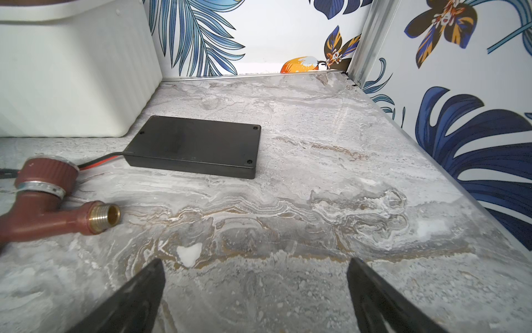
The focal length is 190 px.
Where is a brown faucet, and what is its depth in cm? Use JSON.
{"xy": [39, 224], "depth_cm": 15.2}
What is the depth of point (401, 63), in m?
0.343
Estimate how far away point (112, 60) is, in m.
0.212
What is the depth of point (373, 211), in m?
0.195
